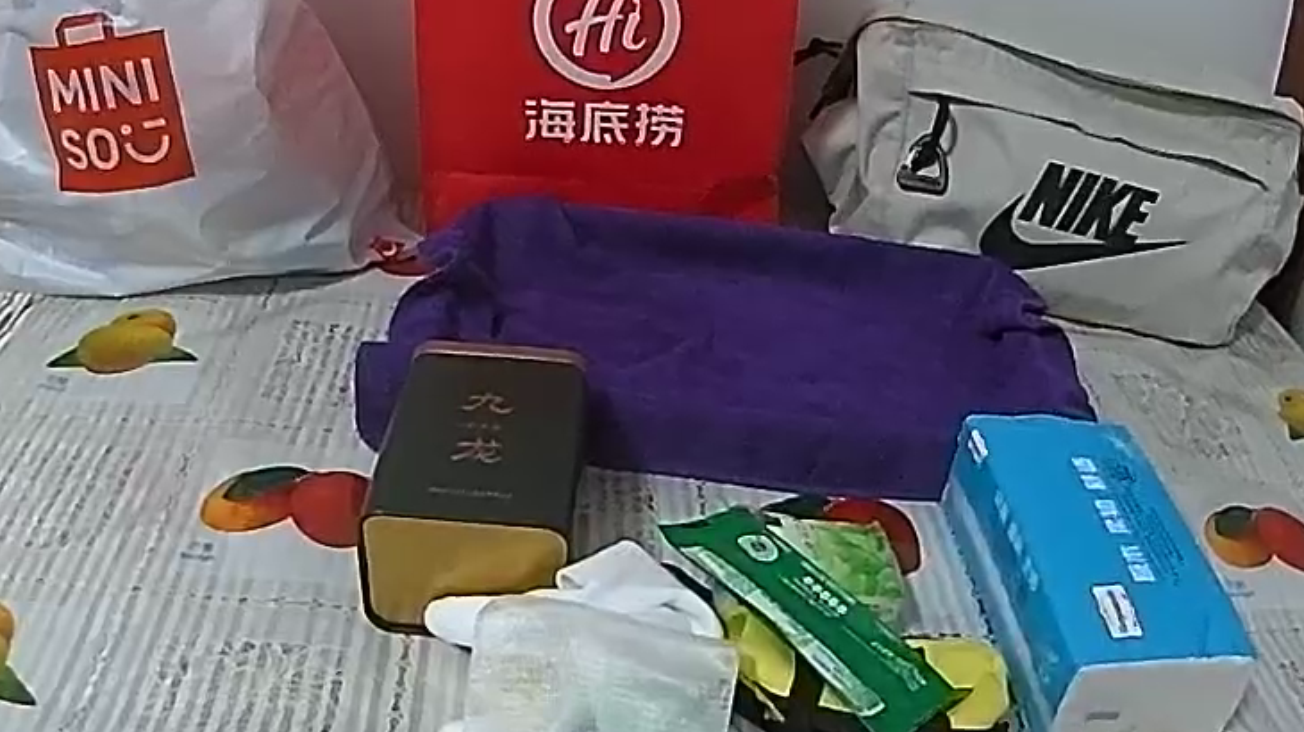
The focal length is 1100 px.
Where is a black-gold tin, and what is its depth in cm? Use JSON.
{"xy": [477, 477], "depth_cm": 41.5}
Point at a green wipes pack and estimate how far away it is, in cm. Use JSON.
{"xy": [822, 600], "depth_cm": 41.1}
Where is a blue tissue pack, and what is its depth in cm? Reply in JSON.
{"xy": [1092, 575], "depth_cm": 38.9}
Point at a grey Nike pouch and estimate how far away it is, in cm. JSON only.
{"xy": [1060, 183], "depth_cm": 63.1}
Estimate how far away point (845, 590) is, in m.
0.41
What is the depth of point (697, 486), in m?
0.52
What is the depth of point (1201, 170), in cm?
62.1
